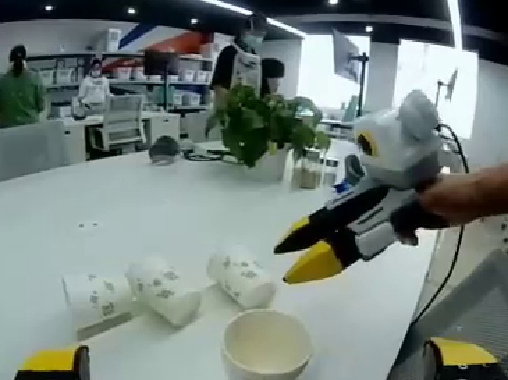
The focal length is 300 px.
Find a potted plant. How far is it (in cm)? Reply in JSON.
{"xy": [263, 127], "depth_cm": 82.1}
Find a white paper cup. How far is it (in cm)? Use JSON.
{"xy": [99, 299], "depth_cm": 29.7}
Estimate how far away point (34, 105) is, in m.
1.696
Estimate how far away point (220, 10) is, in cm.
502.7
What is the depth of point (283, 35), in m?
5.873
